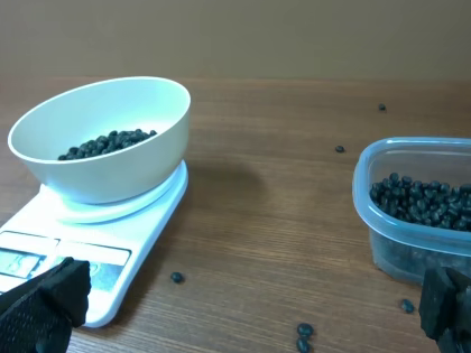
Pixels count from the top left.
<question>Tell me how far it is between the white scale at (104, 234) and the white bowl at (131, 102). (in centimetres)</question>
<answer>16.3 cm</answer>
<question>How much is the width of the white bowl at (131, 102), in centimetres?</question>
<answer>13.5 cm</answer>
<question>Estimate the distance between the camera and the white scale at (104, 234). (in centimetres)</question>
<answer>32.3 cm</answer>
